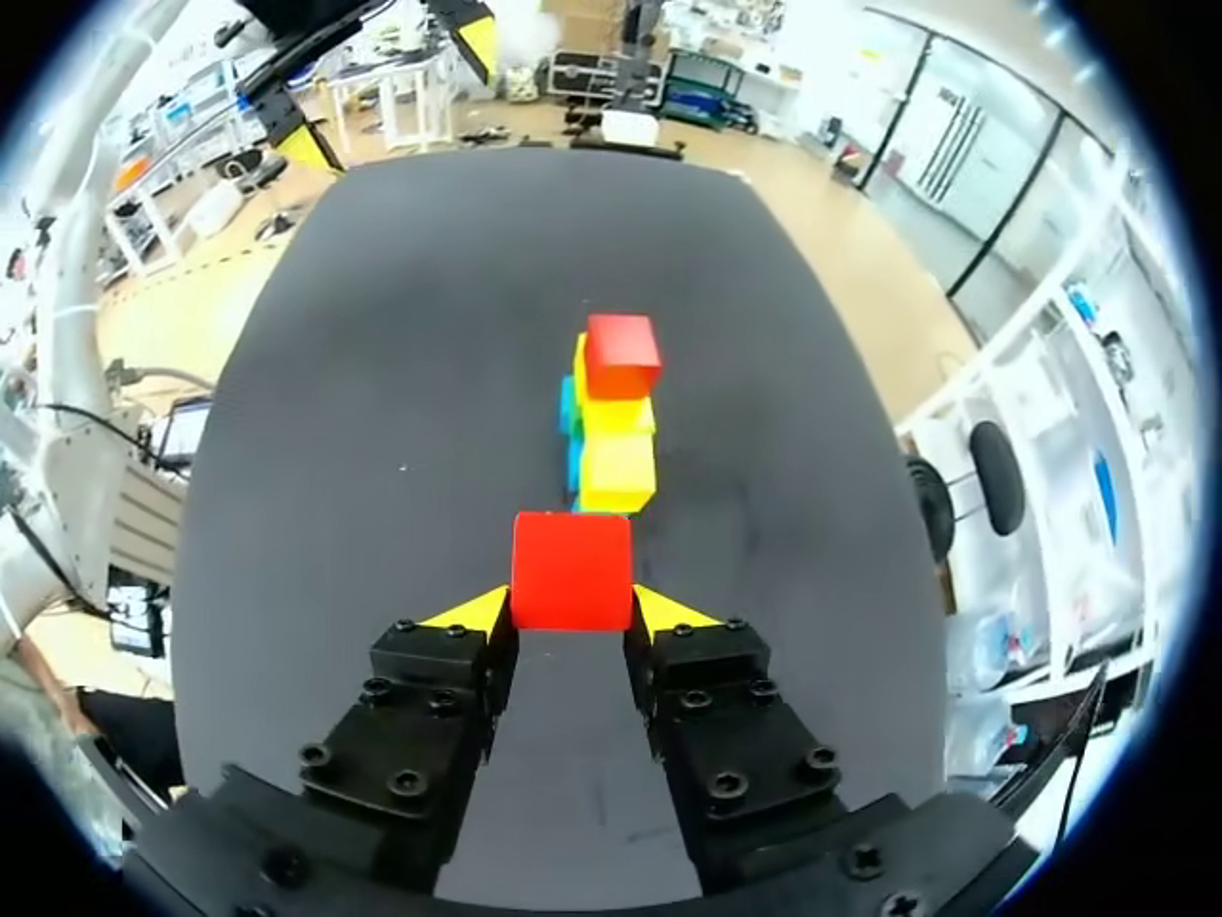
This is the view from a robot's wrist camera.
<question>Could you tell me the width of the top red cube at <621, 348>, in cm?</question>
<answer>Around 3.1 cm, I'd say.</answer>
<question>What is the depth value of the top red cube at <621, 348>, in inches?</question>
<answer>Roughly 6.9 in.</answer>
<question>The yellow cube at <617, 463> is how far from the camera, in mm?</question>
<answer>181 mm, roughly.</answer>
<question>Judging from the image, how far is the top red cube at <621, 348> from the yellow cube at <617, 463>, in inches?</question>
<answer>Around 2.0 in.</answer>
